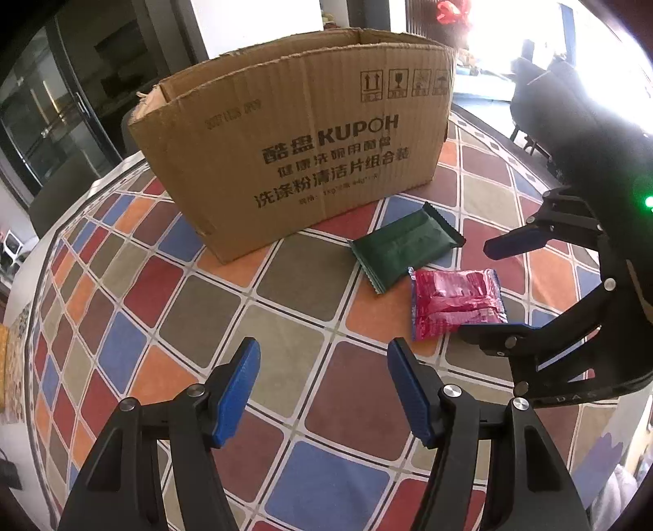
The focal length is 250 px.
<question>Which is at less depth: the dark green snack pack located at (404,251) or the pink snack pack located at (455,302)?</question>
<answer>The closer one is the pink snack pack.</answer>
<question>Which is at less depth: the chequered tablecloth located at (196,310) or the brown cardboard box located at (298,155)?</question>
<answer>The closer one is the brown cardboard box.</answer>
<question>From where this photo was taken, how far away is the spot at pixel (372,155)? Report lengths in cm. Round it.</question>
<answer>About 18cm.</answer>
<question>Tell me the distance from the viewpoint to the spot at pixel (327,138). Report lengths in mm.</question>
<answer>Roughly 149mm.</answer>
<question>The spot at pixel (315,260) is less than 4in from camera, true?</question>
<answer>No</answer>
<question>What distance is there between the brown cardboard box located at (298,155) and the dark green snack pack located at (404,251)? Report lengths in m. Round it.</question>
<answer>Approximately 0.10m.</answer>
